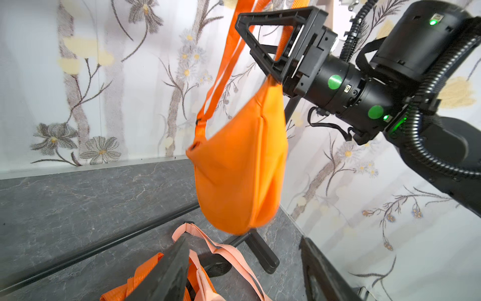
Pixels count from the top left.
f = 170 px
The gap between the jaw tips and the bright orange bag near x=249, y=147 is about 8.6 cm.
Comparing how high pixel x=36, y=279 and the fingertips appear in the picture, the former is lower.
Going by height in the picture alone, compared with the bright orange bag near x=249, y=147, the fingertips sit lower.
